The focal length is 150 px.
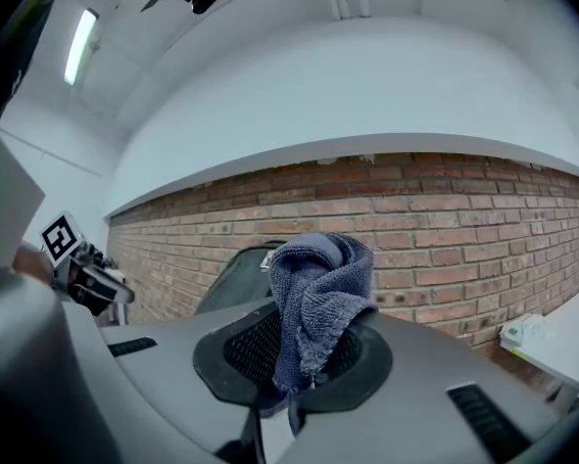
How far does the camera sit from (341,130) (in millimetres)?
386

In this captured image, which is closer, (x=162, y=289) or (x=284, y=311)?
(x=284, y=311)

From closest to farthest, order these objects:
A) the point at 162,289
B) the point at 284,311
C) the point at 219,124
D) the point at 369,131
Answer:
the point at 284,311, the point at 369,131, the point at 219,124, the point at 162,289

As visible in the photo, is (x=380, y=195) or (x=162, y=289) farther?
(x=162, y=289)

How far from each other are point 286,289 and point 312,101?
61.5 cm

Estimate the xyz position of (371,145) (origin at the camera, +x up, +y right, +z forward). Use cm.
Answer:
(26.2, 24.9, 39.5)

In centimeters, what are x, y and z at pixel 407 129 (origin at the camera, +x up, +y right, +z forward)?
(28.4, 33.0, 31.0)

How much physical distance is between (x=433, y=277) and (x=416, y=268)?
6.6 centimetres

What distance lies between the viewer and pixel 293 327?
0.082 meters

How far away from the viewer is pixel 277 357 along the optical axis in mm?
89

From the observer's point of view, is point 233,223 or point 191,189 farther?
point 191,189

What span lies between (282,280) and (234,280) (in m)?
0.386

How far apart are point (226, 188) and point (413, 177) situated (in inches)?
30.57

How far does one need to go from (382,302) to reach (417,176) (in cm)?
42.4

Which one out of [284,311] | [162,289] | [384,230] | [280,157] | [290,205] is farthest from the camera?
[162,289]

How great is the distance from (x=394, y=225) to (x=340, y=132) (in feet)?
1.072

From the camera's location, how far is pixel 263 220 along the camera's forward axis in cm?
59.2

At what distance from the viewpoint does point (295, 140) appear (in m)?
0.435

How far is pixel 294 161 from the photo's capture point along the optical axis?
0.527 m

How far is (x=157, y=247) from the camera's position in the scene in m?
0.873

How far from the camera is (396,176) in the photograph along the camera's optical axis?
0.433m

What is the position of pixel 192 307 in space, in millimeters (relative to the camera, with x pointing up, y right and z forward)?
(-375, -480, 667)

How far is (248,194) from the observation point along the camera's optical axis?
25.25 inches
